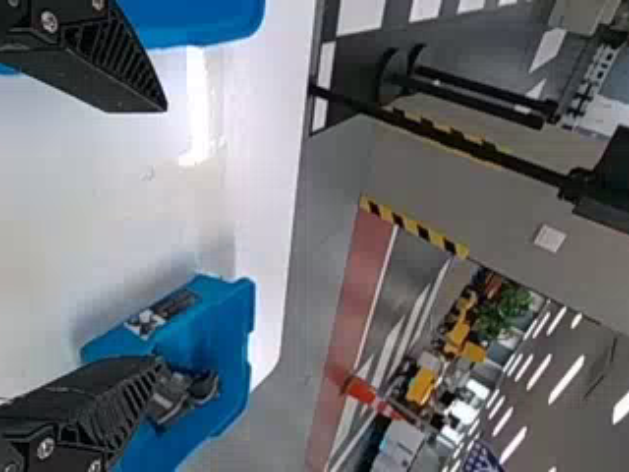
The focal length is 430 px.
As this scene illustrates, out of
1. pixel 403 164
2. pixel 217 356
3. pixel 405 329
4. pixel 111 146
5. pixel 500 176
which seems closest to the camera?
pixel 111 146

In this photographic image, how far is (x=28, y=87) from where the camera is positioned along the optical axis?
0.326 metres

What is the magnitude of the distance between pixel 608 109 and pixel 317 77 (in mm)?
11924

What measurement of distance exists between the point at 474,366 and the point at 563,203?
891.8 cm

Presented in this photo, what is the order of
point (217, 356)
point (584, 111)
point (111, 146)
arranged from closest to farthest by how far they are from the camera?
point (111, 146), point (217, 356), point (584, 111)

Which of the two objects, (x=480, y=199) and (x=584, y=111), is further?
(x=584, y=111)

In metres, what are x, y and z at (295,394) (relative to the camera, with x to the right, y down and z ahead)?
(-0.164, 1.405, 3.775)

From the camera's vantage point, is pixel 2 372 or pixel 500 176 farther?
pixel 500 176

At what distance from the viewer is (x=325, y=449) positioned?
569.1 centimetres

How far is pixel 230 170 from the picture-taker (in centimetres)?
55.3

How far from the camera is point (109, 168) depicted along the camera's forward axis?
0.411 meters

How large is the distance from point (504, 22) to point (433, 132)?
3.030 meters

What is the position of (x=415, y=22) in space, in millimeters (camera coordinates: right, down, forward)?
(588, -1240, 2443)

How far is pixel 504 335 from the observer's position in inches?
405.20

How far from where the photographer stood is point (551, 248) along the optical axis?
227.1cm

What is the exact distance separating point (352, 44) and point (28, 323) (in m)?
1.956

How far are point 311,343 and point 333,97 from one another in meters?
2.210

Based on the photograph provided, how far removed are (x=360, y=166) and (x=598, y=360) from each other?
499.8cm

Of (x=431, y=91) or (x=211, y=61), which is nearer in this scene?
(x=211, y=61)

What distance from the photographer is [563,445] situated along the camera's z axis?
5.085 meters

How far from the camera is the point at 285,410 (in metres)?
3.728

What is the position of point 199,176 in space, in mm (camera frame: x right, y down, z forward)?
(-137, -72, 510)

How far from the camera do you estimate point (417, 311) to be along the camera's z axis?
21.863 feet
